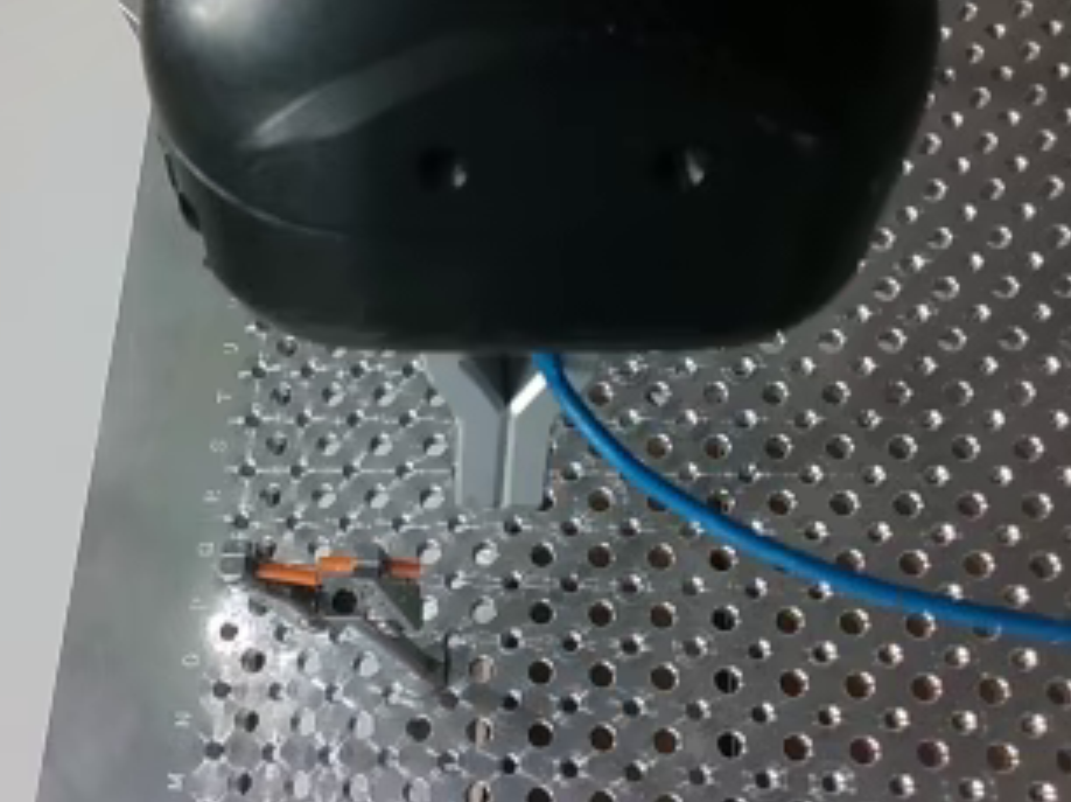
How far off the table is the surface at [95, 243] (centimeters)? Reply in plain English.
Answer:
It's 0.0 cm up.
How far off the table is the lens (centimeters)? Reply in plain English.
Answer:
The camera is at 36.3 cm.
